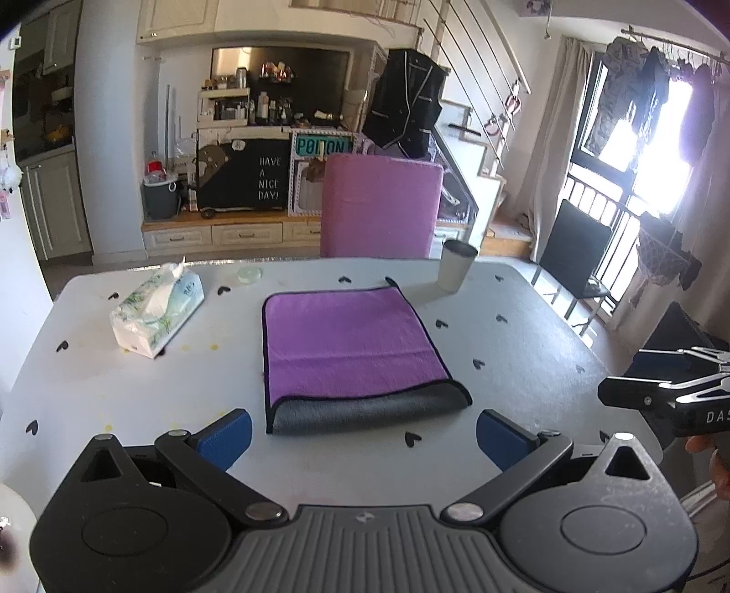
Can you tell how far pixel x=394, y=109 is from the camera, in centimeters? approx. 171.4 cm
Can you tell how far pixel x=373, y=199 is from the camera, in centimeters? approx. 192.9 cm
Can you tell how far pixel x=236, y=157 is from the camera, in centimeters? approx. 181.3 cm
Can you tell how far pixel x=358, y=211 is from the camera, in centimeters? approx. 194.4 cm
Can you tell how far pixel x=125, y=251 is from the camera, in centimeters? approx. 187.9 cm
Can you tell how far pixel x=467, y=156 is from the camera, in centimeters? approx. 209.8 cm
